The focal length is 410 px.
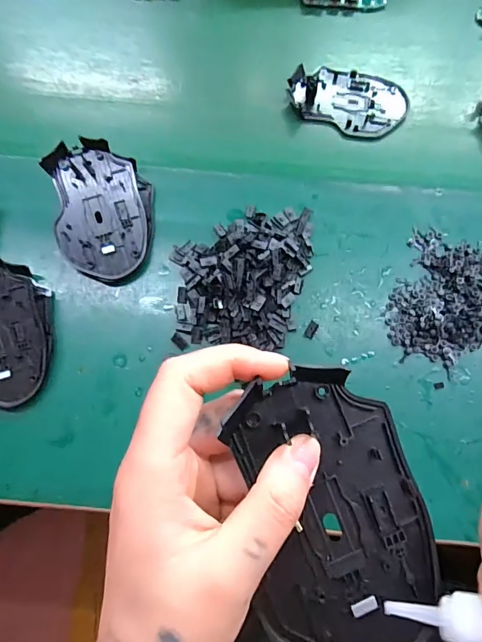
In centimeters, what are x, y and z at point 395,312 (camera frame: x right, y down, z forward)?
(13.1, -0.7, 34.1)

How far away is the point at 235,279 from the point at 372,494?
0.215m

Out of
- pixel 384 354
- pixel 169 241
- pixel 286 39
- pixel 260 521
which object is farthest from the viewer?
pixel 286 39

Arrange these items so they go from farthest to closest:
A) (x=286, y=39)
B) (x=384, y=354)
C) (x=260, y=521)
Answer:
(x=286, y=39)
(x=384, y=354)
(x=260, y=521)

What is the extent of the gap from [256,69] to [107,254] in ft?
0.802

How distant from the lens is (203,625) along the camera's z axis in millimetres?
133

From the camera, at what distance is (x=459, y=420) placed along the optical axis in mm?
316

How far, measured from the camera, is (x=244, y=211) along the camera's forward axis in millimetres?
373

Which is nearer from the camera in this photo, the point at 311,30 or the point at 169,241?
the point at 169,241

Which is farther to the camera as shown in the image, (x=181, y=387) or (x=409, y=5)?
(x=409, y=5)

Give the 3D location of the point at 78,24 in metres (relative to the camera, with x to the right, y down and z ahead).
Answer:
(-0.171, -0.313, 0.460)

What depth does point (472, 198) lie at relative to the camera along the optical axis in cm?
36.8

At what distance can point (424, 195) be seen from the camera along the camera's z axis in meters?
0.368

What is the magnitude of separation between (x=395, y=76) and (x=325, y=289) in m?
0.246

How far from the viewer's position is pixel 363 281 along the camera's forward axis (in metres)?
0.351

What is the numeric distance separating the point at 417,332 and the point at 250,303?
14.2 cm

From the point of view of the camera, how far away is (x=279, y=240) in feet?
1.165

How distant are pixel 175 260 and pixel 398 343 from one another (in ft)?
0.662

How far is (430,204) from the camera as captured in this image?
0.365 m

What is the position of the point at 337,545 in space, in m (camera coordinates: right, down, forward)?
(0.038, 0.089, 0.156)

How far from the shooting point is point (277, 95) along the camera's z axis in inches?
16.28

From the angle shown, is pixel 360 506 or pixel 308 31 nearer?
pixel 360 506

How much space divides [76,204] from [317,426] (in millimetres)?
297
